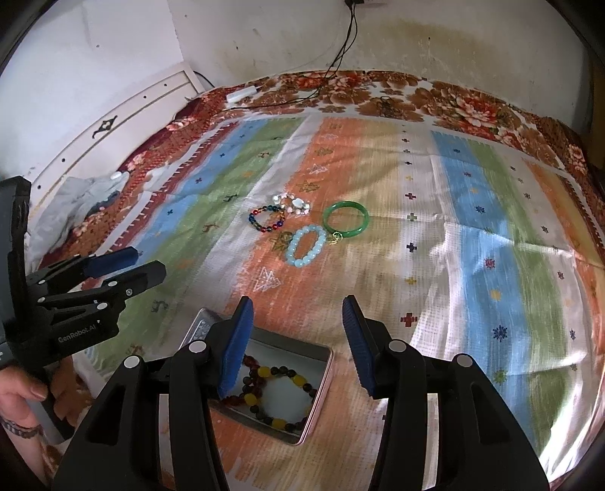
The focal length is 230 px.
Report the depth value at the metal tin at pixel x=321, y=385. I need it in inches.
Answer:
5.9 in
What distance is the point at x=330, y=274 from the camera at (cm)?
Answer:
30.1 cm
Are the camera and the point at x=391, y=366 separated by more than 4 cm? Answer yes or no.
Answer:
yes
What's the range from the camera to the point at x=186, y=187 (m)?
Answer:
0.488 m
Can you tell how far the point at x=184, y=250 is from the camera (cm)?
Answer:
35.7 cm
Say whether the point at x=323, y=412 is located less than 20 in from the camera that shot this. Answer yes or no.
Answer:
yes
